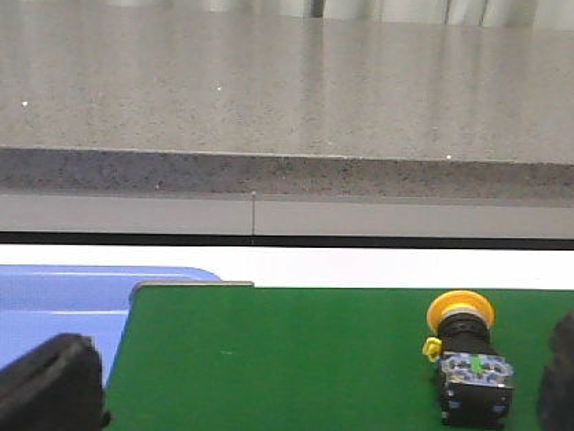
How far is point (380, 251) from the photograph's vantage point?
2.081 feet

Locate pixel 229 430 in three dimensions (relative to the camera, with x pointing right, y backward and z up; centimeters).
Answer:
(-2.9, -33.7, -10.7)

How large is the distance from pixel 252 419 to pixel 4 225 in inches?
14.88

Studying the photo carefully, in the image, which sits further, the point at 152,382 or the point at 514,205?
the point at 514,205

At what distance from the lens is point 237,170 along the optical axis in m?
0.600

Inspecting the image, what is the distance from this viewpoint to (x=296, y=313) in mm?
429

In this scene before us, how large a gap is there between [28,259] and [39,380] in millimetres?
550

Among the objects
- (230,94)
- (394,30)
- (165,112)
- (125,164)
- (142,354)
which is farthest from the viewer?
(394,30)

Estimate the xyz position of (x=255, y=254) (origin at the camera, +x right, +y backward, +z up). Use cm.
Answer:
(-2.9, -62.6, -3.6)

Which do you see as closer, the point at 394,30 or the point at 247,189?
the point at 247,189

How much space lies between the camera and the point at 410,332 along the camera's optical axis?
412 millimetres

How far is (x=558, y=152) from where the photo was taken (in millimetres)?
624

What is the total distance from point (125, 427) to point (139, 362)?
50 millimetres

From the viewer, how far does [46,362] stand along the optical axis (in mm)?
93

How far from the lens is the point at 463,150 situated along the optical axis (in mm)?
621

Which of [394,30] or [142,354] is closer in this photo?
[142,354]

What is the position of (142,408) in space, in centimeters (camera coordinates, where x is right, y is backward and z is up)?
(-7.3, -35.0, -9.8)

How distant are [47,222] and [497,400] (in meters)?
0.442

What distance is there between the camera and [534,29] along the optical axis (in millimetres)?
1166

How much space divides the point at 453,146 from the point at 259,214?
0.194 m

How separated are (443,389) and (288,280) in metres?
0.257

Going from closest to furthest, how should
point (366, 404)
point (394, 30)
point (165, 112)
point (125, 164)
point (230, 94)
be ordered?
point (366, 404) < point (125, 164) < point (165, 112) < point (230, 94) < point (394, 30)

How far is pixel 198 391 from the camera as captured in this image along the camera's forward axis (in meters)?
0.362
